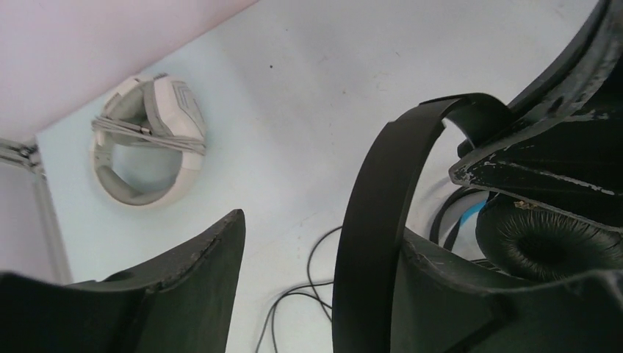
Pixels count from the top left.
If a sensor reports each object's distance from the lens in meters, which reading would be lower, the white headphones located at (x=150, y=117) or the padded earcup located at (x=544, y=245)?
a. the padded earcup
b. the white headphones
a
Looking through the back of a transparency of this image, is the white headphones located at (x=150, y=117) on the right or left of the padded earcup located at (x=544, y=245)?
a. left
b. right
b
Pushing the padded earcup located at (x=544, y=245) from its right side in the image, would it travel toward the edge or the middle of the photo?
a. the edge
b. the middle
b
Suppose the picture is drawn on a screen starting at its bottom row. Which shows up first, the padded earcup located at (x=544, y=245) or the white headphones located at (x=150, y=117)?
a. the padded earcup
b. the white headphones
a
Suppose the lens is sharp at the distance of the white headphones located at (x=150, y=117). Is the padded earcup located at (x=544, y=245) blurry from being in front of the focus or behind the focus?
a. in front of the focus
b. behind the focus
a
